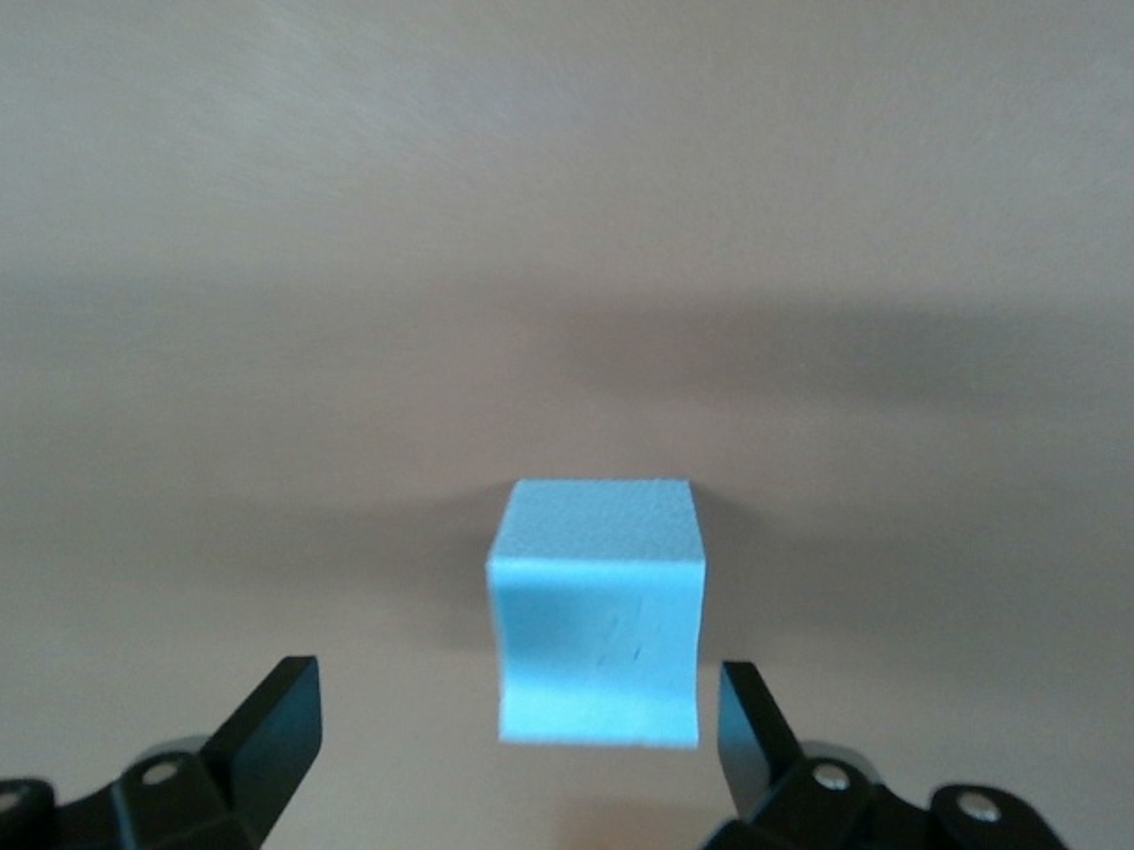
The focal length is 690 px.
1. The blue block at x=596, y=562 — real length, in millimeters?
Approximately 83 millimeters
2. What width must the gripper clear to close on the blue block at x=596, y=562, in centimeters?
Approximately 5.7 centimeters
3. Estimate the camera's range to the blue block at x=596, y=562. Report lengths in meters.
Approximately 0.187 meters
